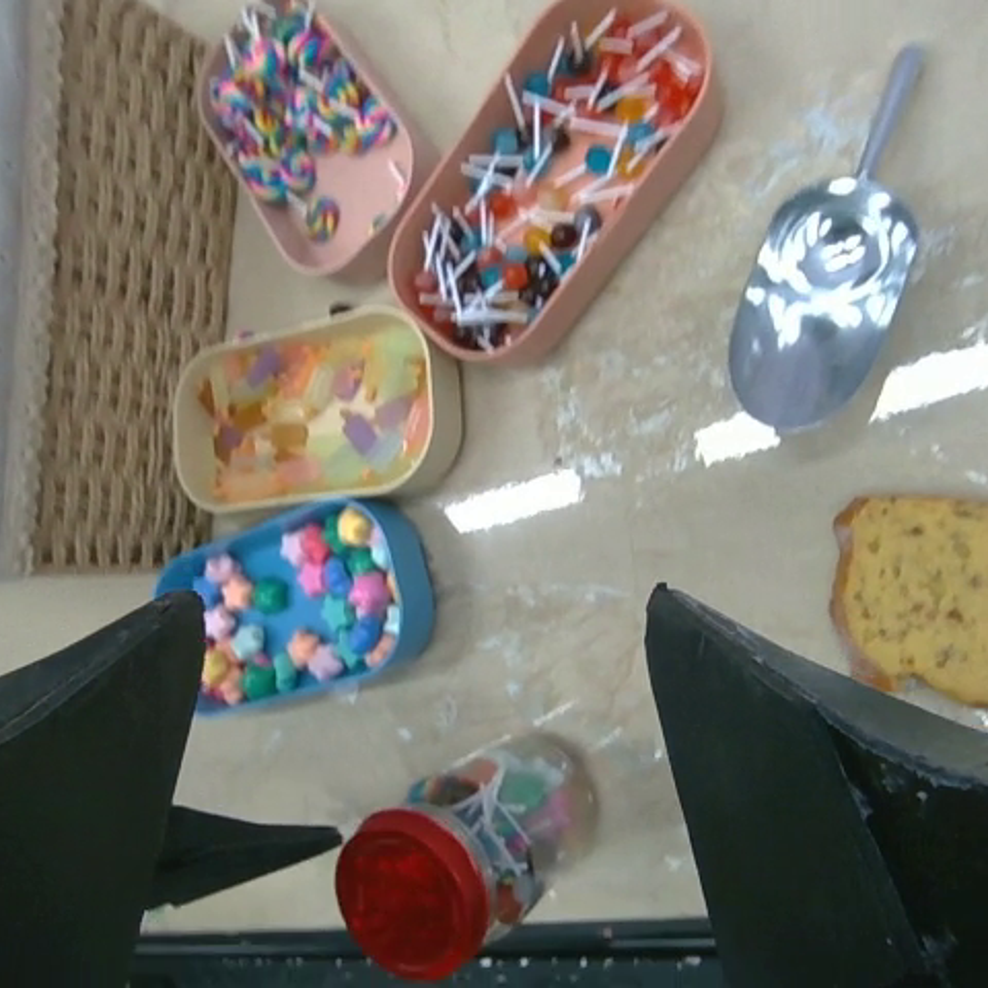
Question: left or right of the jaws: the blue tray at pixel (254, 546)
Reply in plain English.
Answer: Left, as far as I can tell.

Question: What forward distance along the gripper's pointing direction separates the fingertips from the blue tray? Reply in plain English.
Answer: Roughly 23.0 centimetres.

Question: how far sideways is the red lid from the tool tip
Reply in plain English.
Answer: About 0.6 centimetres left.

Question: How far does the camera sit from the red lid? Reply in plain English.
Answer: That's 31.2 centimetres.

